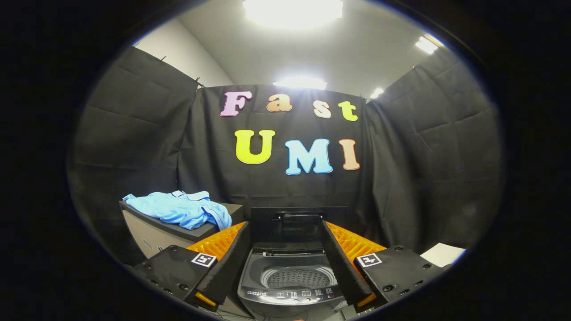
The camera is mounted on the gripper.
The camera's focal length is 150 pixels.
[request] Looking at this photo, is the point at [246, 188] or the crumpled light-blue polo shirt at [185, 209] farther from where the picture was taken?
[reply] point at [246, 188]
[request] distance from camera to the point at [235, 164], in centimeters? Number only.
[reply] 106.5
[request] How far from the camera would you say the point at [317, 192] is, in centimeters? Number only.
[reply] 106.2
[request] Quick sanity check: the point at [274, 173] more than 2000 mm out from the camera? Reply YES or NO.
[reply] NO.
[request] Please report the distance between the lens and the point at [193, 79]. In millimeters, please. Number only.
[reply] 959
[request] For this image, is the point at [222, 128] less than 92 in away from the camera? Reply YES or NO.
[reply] YES.
